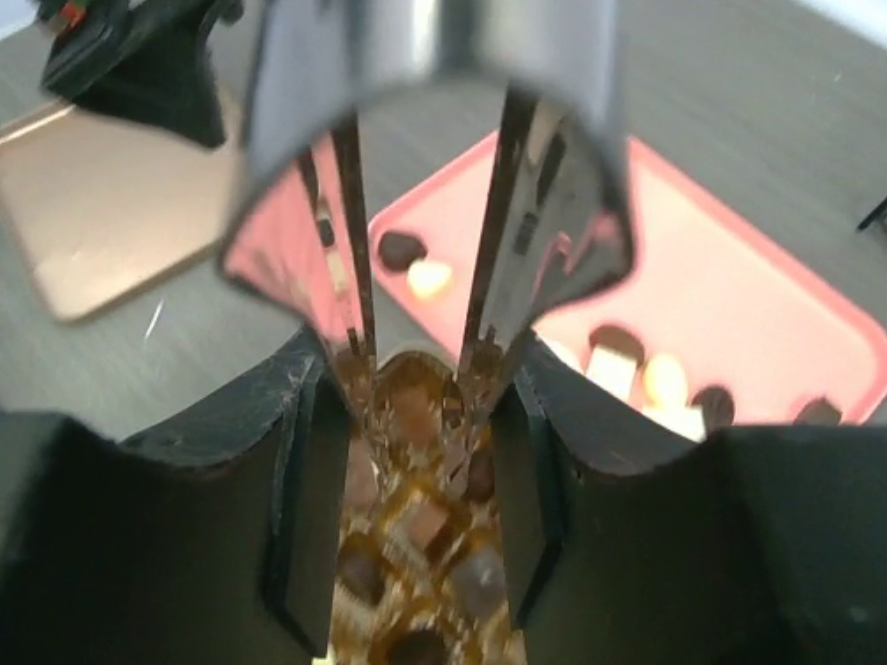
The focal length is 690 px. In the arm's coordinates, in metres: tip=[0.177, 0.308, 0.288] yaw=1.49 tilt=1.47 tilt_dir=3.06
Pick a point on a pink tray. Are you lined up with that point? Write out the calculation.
Pink tray: pixel (715, 296)
Spot straight below the gripper: (427, 543)
Error right in the image: about 0.192 m
Error up in the image: about 0.161 m
Image right, in the arm's axes = (cos(yaw), sin(yaw)) = (cos(1.49), sin(1.49)) = (0.081, 0.997)
Image up, in the arm's axes = (-sin(yaw), cos(yaw)) = (-0.997, 0.081)
Move = error right * image right + error up * image up = 0.192 * (0.081, 0.997) + 0.161 * (-0.997, 0.081) = (-0.145, 0.204) m
New position = tip + move = (0.177, 0.308) + (-0.145, 0.204) = (0.032, 0.512) m
Length of the move = sqrt((-0.145)^2 + 0.204^2) = 0.250 m
Lined up (within 0.02 m)? 0.250 >= 0.02, so no
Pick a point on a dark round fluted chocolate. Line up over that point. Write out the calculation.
Dark round fluted chocolate: pixel (398, 250)
Spot straight below the gripper: (427, 543)
Error right in the image: about -0.021 m
Error up in the image: about 0.185 m
Image right, in the arm's axes = (cos(yaw), sin(yaw)) = (cos(1.49), sin(1.49)) = (0.081, 0.997)
Image up, in the arm's axes = (-sin(yaw), cos(yaw)) = (-0.997, 0.081)
Move = error right * image right + error up * image up = -0.021 * (0.081, 0.997) + 0.185 * (-0.997, 0.081) = (-0.186, -0.006) m
New position = tip + move = (0.177, 0.308) + (-0.186, -0.006) = (-0.009, 0.302) m
Length of the move = sqrt((-0.186)^2 + (-0.006)^2) = 0.186 m
Already lined up (within 0.02 m)? 0.186 >= 0.02, so no
